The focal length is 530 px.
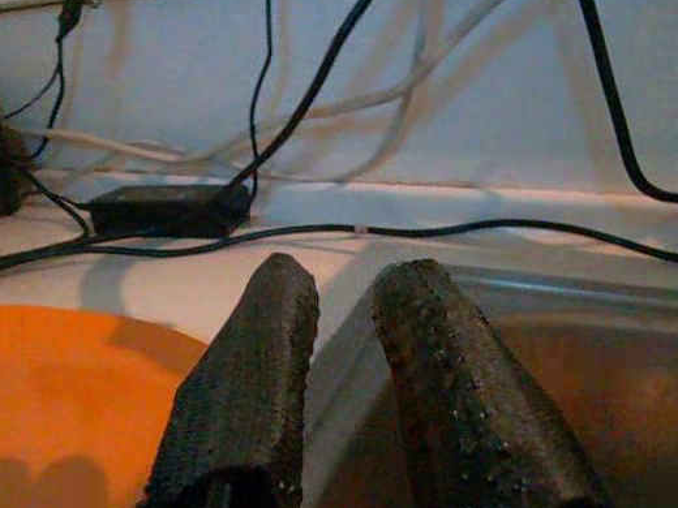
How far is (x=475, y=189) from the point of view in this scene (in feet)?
1.242

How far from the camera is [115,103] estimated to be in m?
0.456

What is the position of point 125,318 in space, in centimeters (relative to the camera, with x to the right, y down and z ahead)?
(-11.7, 3.5, 27.9)

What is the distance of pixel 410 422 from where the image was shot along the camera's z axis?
0.074 meters

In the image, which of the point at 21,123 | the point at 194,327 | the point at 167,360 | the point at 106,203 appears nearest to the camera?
the point at 167,360

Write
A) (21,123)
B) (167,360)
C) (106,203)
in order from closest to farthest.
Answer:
1. (167,360)
2. (106,203)
3. (21,123)

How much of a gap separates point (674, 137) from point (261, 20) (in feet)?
0.926

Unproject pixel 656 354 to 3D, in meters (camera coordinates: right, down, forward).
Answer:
(0.165, 0.053, 0.280)

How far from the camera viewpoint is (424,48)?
34.3 centimetres

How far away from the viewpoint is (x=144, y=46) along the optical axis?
0.421m

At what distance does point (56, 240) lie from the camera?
1.408ft

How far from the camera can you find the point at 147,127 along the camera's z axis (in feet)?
1.487

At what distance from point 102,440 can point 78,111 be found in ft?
1.233

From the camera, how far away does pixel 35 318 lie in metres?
0.279

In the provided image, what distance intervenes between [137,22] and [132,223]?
0.547 feet

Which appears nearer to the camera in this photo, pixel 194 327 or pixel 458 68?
pixel 194 327

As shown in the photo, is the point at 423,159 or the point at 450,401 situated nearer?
the point at 450,401

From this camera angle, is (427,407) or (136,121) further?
(136,121)

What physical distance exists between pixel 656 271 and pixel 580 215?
0.183 ft

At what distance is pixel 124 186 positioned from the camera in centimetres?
47.6

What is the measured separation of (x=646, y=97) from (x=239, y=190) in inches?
11.43

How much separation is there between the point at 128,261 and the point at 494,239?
10.61 inches

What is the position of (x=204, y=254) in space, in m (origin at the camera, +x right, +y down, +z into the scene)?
(-0.103, 0.000, 0.388)
